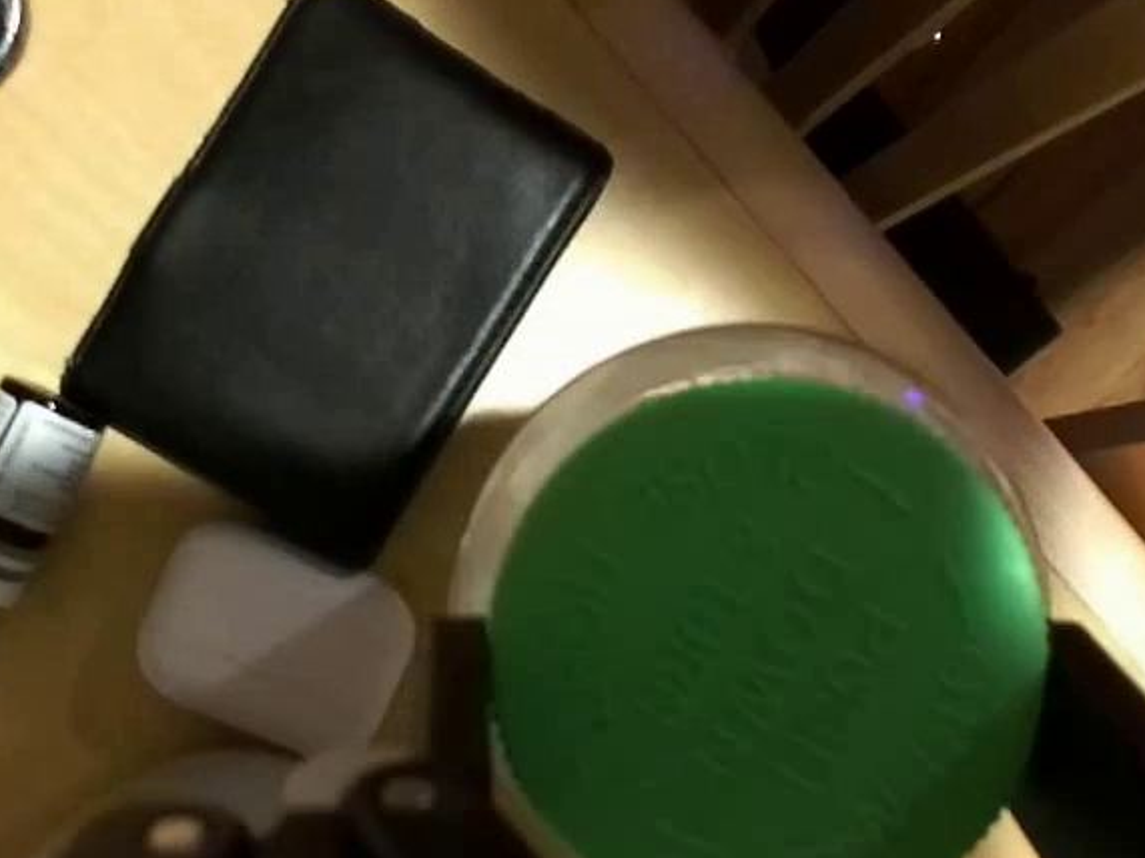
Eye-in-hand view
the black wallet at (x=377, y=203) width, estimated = 7.9 centimetres
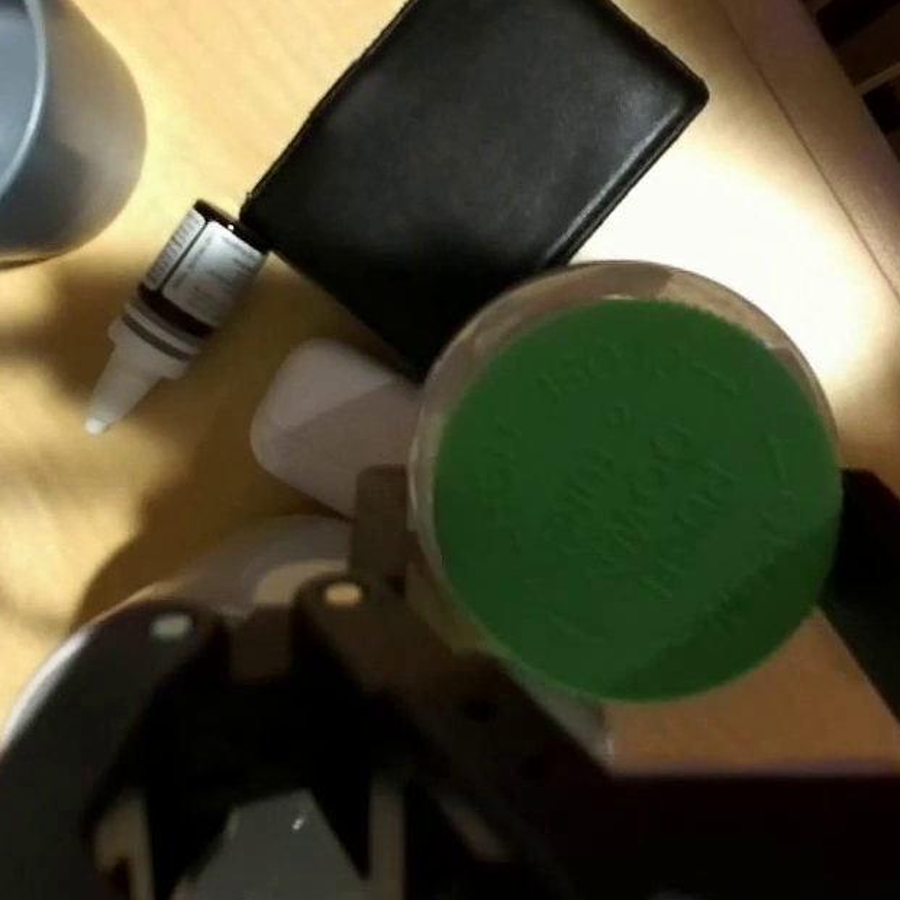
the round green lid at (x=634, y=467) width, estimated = 5.9 centimetres
